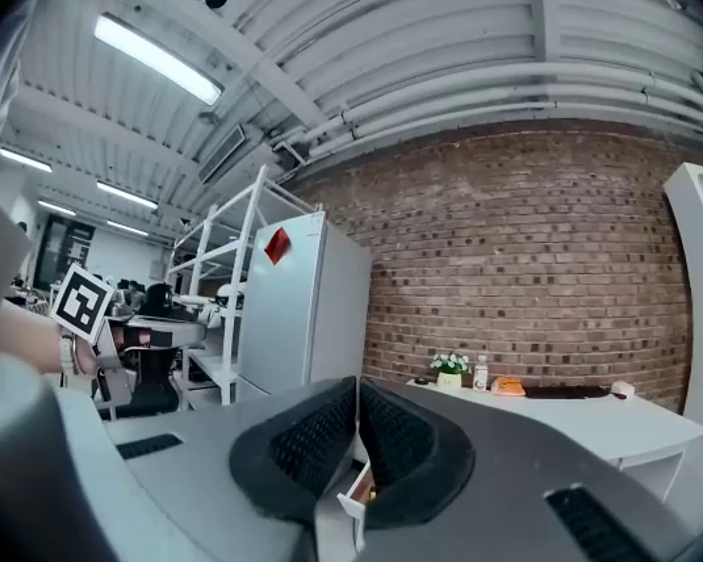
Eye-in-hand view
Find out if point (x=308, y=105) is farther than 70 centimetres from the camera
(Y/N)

Y

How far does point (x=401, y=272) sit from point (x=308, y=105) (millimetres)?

1699 millimetres

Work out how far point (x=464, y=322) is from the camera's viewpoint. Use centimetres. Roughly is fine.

99 centimetres

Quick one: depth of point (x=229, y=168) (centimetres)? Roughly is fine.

205 centimetres

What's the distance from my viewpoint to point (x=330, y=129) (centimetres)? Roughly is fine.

138 centimetres

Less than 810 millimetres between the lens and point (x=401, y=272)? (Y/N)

N

